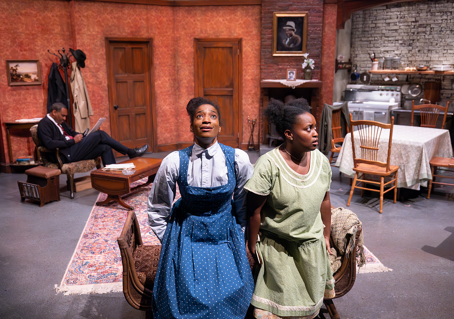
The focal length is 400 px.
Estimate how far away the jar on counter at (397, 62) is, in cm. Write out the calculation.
Edges: (397, 56), (395, 69)
True size ≈ 27.1 cm
Size in the image = √((397 − 395)² + (69 − 56)²) = 13 px
Distance from the camera = focal length × true size / size in the image = 400 × 27.1 / 13 = 833.8 cm
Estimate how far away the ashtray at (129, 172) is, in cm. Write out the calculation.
Edges: (122, 173), (135, 171)
True size ≈ 15.5 cm
Size in the image = √((135 − 122)² + (173 − 171)²) = 13 px
Distance from the camera = focal length × true size / size in the image = 400 × 15.5 / 13 = 476.9 cm
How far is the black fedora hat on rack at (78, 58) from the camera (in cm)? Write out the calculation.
Edges: (70, 48), (82, 67)
True size ≈ 37.7 cm
Size in the image = √((82 − 70)² + (67 − 48)²) = 22 px
Distance from the camera = focal length × true size / size in the image = 400 × 37.7 / 22 = 685.5 cm
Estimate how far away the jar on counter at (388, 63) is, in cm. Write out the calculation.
Edges: (388, 56), (388, 69)
True size ≈ 27.5 cm
Size in the image = 69 − 56 = 13 px
Distance from the camera = focal length × true size / size in the image = 400 × 27.5 / 13 = 846.2 cm
